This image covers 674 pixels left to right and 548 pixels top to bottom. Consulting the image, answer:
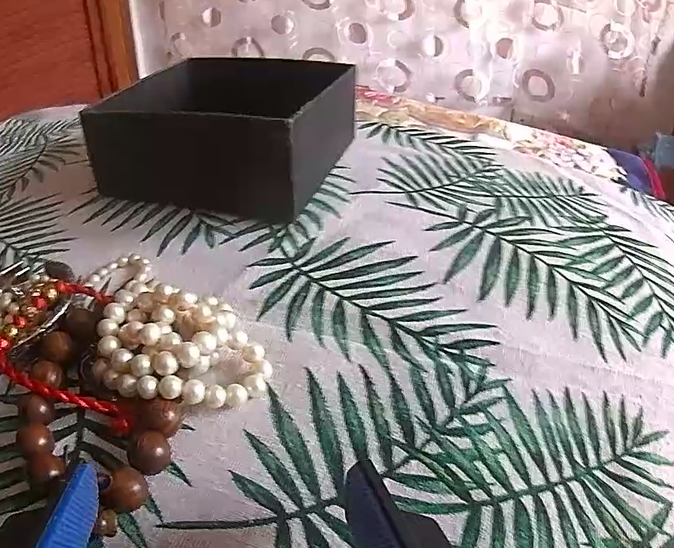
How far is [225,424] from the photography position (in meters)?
0.15

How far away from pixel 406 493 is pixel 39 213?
0.26 meters

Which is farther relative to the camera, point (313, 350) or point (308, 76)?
point (308, 76)

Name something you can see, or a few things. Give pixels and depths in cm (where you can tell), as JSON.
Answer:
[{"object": "dark brown wooden bead bracelet", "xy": [137, 447]}, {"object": "open-topped black rectangular box", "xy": [224, 147], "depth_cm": 22.6}, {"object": "red twisted cord", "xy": [82, 400]}]

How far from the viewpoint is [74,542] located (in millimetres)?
79

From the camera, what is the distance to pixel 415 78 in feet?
6.46

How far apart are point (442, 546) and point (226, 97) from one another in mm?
325

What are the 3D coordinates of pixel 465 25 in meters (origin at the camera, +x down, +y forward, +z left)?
(-1.018, 1.782, -0.576)

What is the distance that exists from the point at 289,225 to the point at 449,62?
1.94 m

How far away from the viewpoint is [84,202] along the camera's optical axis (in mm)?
266

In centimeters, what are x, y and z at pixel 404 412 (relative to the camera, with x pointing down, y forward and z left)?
(4.5, 15.9, -2.4)

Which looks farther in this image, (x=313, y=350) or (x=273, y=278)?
(x=273, y=278)

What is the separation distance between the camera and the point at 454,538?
0.404ft

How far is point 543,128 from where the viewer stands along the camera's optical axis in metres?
1.93

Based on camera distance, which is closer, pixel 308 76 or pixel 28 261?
pixel 28 261

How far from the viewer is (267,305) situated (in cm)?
19.6

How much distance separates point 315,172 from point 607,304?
0.546 feet

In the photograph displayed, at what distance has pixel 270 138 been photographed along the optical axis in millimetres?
218
